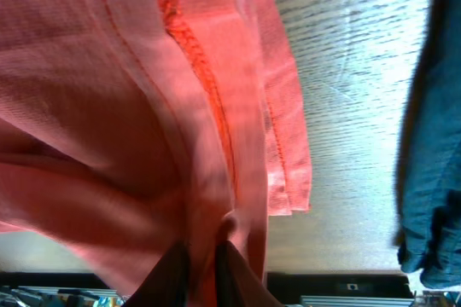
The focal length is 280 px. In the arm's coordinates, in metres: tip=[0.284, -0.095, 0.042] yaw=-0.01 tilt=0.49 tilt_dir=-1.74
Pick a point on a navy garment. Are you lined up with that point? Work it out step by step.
Navy garment: at (439, 194)
Where the gripper would land: (211, 136)
Offset right in the image ≈ 0.112 m
Offset up in the image ≈ -0.022 m
Image right, in the arm's axes = (cos(yaw), sin(yaw)) = (cos(-0.01), sin(-0.01)) = (1.000, -0.010)
Image up, in the arm's axes = (-sin(yaw), cos(yaw)) = (0.010, 1.000)
Move = offset right * image right + offset up * image up = 0.112 * (1.000, -0.010) + (-0.022) * (0.010, 1.000) = (0.112, -0.023) m
Goal = tip + move = (0.284, -0.095) + (0.112, -0.023) = (0.396, -0.118) m
Length of the move = sqrt(0.112^2 + (-0.023)^2) = 0.114 m
Lined up (within 0.02 m)? 0.114 >= 0.02, so no
